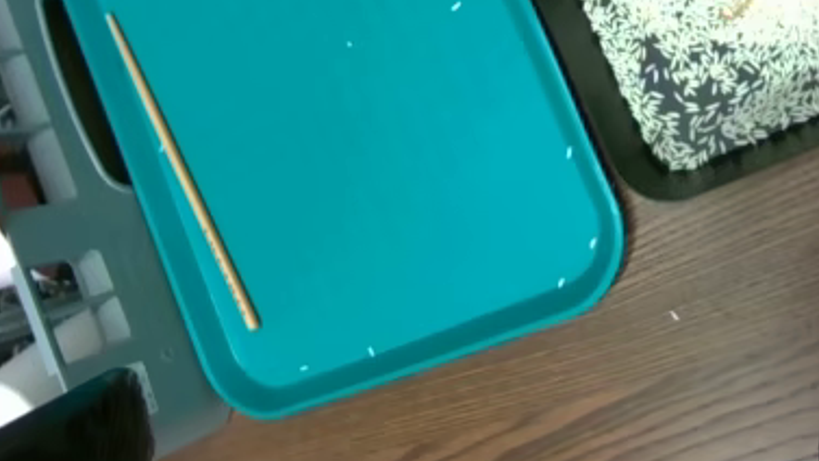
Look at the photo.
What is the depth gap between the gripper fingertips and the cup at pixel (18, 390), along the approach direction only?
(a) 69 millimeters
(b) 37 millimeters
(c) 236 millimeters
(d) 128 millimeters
c

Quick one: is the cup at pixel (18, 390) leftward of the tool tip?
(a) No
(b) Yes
b

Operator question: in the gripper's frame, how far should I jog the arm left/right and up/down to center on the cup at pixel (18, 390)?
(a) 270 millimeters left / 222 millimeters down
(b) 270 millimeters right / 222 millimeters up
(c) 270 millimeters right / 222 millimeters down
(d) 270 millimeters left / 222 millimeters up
a

